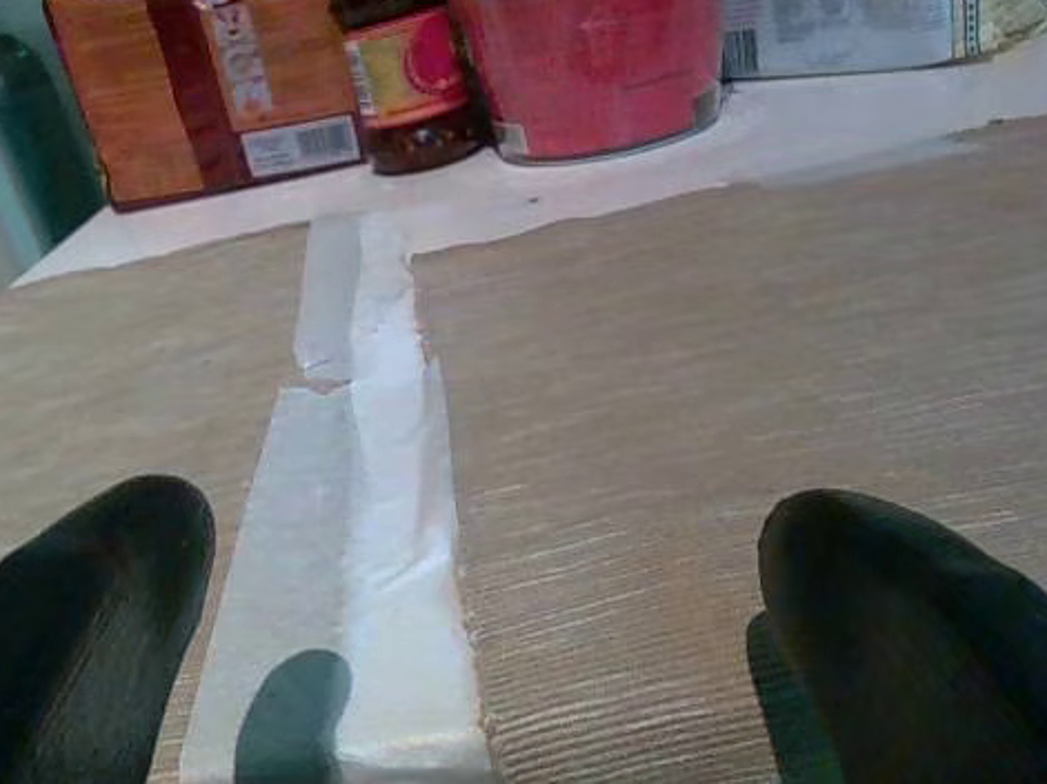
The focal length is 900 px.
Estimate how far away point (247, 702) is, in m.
0.14
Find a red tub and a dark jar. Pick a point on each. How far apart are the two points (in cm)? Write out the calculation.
Red tub: at (594, 36), depth ≈ 36.4 cm
Dark jar: at (421, 116), depth ≈ 44.2 cm
Gap across the image ≈ 7.1 cm
Depth gap = 44.2 − 36.4 = 7.8 cm
Total distance = √(gap across the image² + depth gap²) = √(7.1² + 7.8²) = 10.5 cm
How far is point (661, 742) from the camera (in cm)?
11.4
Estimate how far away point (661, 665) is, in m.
0.12
